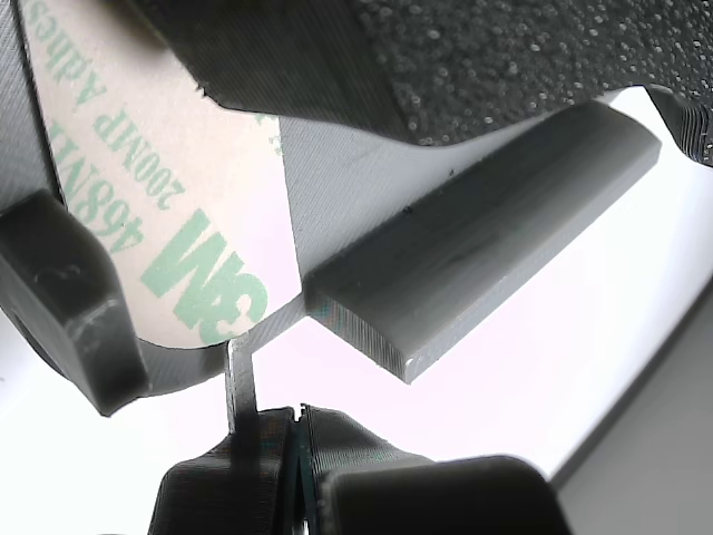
Which one is more distant from the lens: the surface at (x=154, y=412) or the surface at (x=527, y=107)?
Answer:
the surface at (x=154, y=412)
Length of the straight line joining the surface at (x=695, y=103) and the surface at (x=525, y=201)? A rough figure will do.
Answer:
approximately 65 millimetres
Camera-wise, the surface at (x=253, y=152) or the surface at (x=432, y=217), which is closer?
Answer:
the surface at (x=253, y=152)
